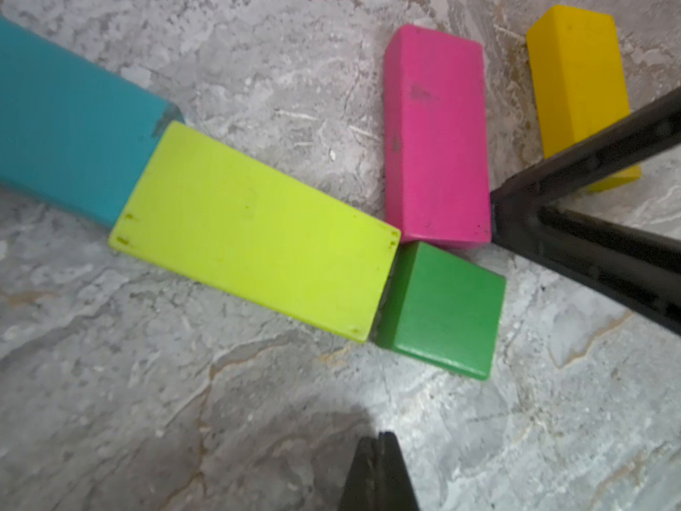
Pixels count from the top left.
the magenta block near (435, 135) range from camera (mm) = 97
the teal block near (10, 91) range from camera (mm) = 75
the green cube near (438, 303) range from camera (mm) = 91
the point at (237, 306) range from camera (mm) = 94
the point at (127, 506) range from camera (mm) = 85
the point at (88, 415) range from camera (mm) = 86
